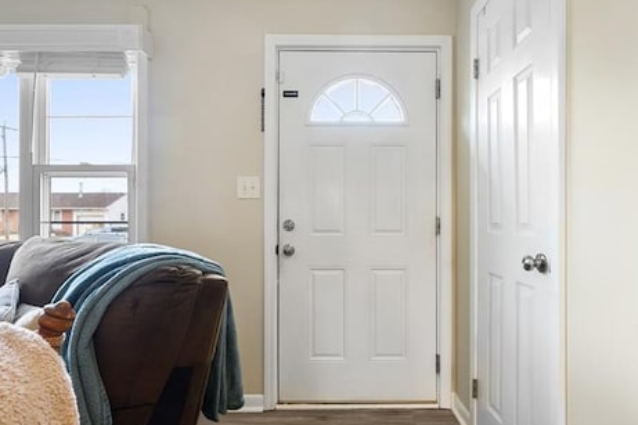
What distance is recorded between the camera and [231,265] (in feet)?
8.85

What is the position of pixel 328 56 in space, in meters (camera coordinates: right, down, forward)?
(0.06, -0.88, 2.70)

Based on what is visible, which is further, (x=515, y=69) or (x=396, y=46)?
(x=396, y=46)

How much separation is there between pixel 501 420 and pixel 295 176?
5.14 ft

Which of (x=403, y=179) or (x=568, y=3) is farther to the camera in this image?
(x=403, y=179)

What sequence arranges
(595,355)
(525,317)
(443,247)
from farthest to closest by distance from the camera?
(443,247)
(525,317)
(595,355)

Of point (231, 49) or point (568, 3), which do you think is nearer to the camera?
point (568, 3)

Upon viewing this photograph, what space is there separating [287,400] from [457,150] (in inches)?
66.4

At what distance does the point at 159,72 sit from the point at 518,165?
2002mm

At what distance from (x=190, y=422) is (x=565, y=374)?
1.08 m

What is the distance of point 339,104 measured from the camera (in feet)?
8.90

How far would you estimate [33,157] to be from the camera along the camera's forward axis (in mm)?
2747

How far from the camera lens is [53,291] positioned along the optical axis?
5.17ft

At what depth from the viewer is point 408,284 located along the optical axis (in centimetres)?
268

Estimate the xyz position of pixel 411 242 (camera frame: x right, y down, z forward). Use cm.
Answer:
(52, 17, 268)

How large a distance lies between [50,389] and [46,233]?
2.55m

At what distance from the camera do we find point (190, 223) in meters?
2.71

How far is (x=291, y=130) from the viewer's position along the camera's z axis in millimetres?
2696

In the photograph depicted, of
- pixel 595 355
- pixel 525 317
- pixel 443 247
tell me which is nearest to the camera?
pixel 595 355

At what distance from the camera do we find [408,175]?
2.68 m

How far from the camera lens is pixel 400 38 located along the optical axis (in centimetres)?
268

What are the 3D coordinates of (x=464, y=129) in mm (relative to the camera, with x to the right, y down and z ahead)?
(762, -434, 2492)

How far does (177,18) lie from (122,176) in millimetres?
944
